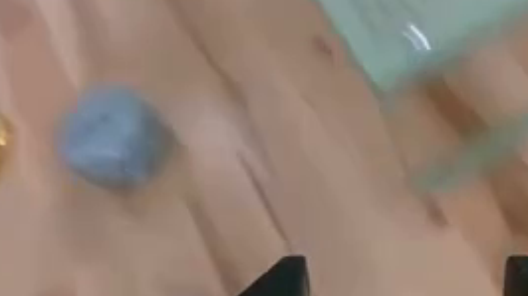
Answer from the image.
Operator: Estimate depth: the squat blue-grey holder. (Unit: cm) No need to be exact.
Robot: 39 cm.
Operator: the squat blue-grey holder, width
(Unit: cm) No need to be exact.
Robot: 6 cm.
